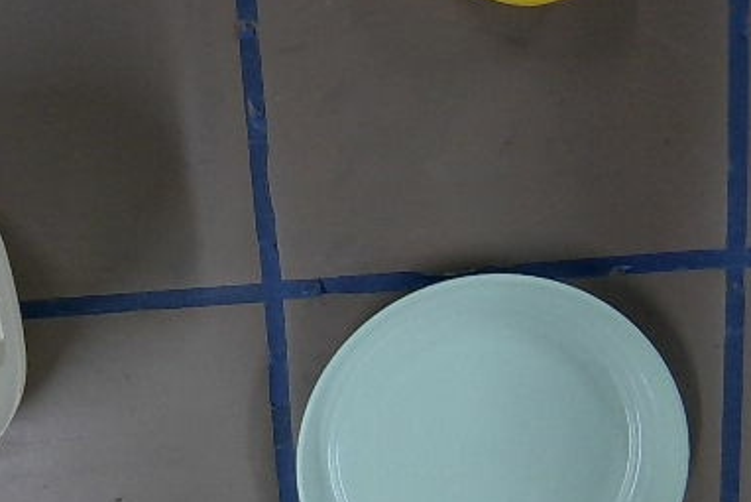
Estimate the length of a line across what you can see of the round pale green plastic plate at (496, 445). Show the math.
Physical size ≈ 20.1 cm
Opposite edges: (299, 459), (687, 459)
Size in pixels = 687 - 299 = 388 px
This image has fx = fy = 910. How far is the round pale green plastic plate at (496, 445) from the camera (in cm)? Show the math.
Depth = focal length * physical size / size in pixels = 910 * 20.1 / 388 = 47.1 cm
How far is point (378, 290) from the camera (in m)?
0.476
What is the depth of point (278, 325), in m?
0.481
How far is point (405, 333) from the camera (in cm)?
46.5
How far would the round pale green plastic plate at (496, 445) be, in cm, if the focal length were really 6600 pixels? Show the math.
Depth = focal length * physical size / size in pixels = 6600 * 20.1 / 388 = 341.9 cm
